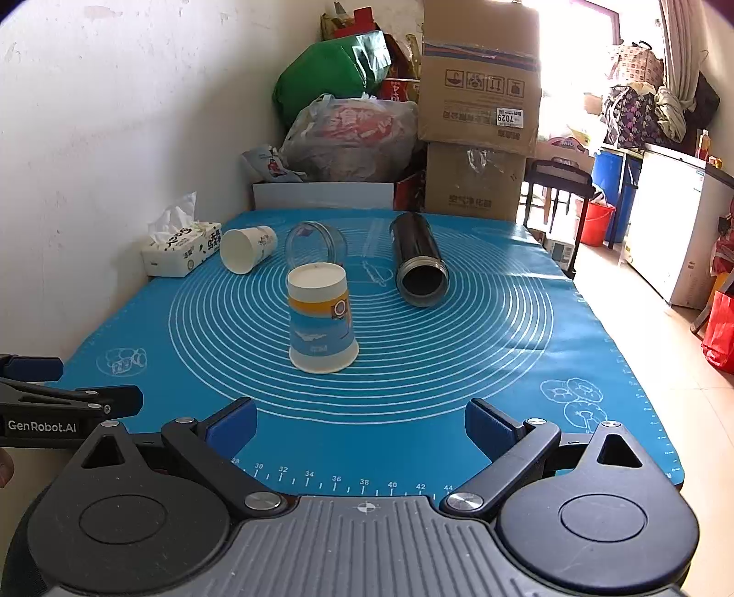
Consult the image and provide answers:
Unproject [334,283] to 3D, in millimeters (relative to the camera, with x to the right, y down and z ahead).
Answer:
(-28, -32, 284)

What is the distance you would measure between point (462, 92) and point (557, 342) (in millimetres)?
545

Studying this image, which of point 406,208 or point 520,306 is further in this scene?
point 406,208

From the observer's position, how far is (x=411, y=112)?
779 millimetres

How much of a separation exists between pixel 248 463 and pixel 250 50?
947mm

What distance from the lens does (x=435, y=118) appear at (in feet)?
2.040

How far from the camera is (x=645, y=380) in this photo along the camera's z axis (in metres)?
0.952

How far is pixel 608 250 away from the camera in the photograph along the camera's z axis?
2.040 metres

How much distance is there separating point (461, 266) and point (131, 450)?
0.512 m

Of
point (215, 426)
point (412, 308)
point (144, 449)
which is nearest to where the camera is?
point (144, 449)

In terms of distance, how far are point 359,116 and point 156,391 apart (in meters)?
0.764

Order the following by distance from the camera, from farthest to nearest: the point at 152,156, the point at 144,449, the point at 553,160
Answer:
the point at 553,160 > the point at 152,156 > the point at 144,449

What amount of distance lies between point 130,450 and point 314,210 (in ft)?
2.587

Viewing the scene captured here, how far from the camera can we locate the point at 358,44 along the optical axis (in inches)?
29.51

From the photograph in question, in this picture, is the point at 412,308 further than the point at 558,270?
No

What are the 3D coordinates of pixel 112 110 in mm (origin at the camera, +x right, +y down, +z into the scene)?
(-382, -316, 328)

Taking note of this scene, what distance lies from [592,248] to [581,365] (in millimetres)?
2295

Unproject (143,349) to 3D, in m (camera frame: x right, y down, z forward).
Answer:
(-0.264, 0.032, 0.340)

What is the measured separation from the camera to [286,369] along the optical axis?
1.051ft

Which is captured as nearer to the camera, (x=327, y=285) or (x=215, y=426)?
(x=215, y=426)

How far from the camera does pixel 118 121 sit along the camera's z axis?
0.349 metres

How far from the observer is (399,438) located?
0.831 feet

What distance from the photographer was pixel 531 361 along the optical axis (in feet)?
1.075
